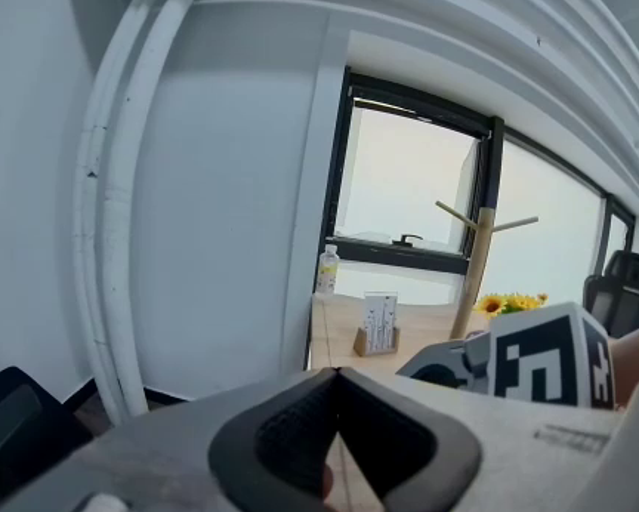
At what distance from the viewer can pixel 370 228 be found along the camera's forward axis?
3.810 ft

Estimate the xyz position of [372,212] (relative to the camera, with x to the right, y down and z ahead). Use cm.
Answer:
(27.7, -23.2, 114.6)

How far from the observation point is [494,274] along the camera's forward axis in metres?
1.187

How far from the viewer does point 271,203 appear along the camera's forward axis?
77.1 cm

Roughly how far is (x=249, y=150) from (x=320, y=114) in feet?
0.925

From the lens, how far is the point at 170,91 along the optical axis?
686 millimetres

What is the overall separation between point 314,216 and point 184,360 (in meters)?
0.861

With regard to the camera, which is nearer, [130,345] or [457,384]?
[457,384]

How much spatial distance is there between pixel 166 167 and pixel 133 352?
71.3 cm

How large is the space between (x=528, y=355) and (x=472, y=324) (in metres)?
0.702

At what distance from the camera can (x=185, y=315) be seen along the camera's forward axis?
0.840 m

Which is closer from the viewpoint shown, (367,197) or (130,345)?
(130,345)

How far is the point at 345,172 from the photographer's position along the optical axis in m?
1.097

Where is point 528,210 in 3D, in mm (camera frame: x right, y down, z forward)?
(1394, -305, 1131)

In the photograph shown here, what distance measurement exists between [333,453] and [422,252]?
3.558ft

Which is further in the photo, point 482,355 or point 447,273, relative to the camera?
point 447,273

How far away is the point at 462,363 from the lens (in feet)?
0.511

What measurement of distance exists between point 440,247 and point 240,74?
128.7 cm

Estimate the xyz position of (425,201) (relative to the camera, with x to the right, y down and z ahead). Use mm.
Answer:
(583, -300, 1140)

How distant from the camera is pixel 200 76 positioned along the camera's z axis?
68.3 centimetres

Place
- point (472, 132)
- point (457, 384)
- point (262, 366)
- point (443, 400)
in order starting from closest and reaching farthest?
point (443, 400) < point (457, 384) < point (262, 366) < point (472, 132)

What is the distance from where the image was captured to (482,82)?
2.384ft

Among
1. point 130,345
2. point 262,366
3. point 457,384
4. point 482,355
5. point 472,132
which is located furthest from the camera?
point 472,132
